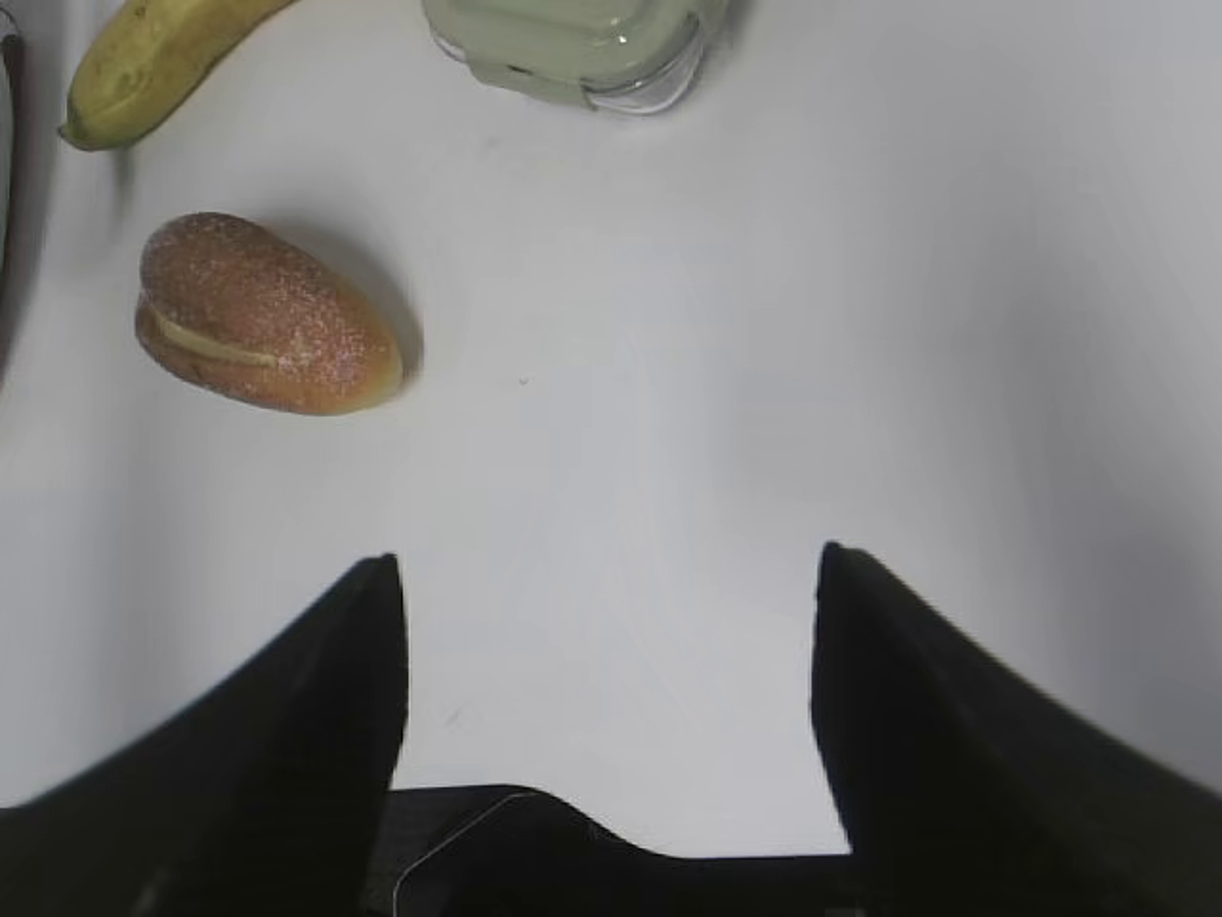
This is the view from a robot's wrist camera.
Grasp planning: width of the bread, in cm? Answer in a sentence.
Answer:
Edge to edge, the bread spans 5.6 cm.
What's the span of the bread along its longest direction, in cm? Answer in a sentence.
Answer:
Taking its longest dimension, the bread measures about 9.6 cm.
Which one is more in the foreground, the banana or the bread? Answer in a sentence.
Answer:
Of the banana and the bread, nearest the camera position is the bread.
